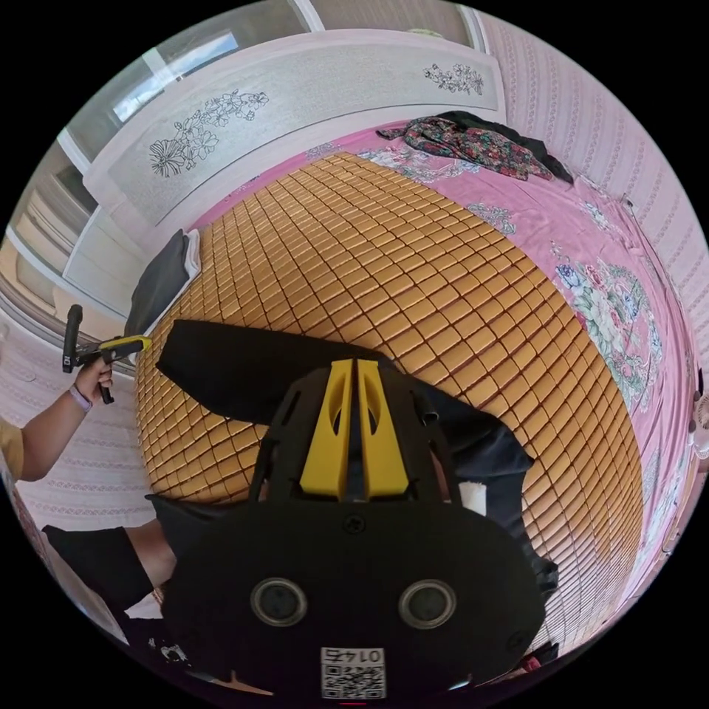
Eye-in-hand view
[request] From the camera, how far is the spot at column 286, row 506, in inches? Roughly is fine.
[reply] 2 in
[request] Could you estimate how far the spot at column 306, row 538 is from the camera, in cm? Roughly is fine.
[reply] 4 cm
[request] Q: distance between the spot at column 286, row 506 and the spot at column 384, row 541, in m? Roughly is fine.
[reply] 0.03 m
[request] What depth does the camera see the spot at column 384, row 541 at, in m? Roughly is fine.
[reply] 0.04 m
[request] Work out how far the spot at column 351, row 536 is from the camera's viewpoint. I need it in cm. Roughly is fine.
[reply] 4 cm
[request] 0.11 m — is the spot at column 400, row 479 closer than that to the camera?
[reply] Yep
